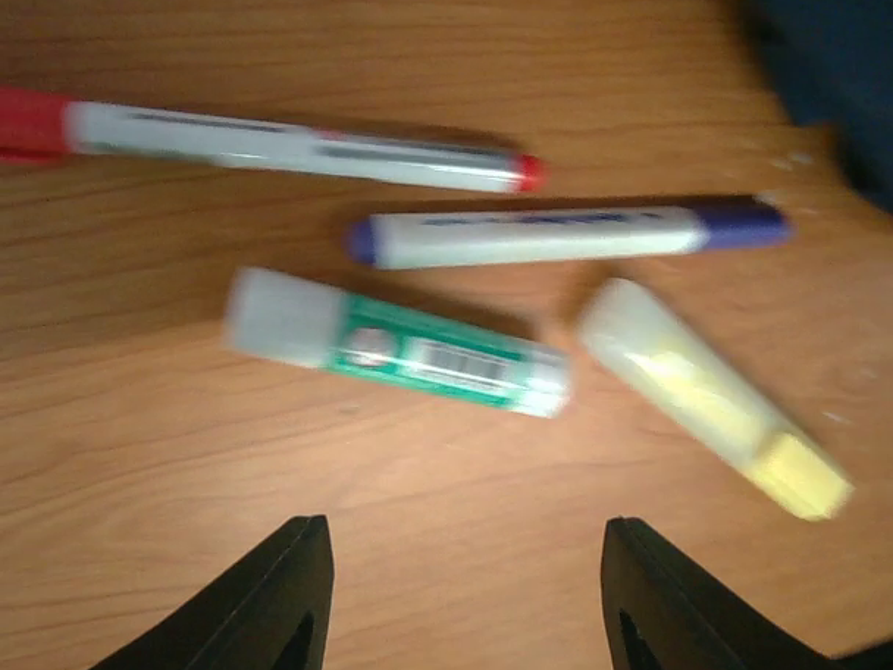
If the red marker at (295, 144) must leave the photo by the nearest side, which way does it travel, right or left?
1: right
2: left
2
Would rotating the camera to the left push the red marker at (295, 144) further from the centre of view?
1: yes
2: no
2
